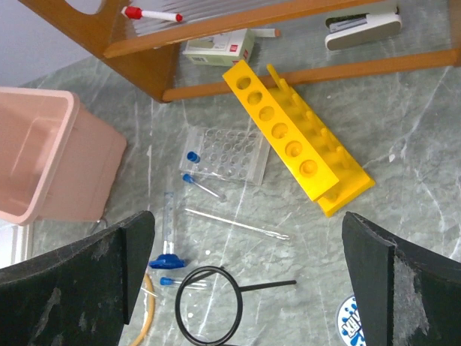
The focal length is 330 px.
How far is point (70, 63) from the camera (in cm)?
77.3
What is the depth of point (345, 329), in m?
0.338
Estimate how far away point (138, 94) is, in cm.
65.3
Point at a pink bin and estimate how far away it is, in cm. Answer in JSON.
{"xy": [30, 169], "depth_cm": 68.6}
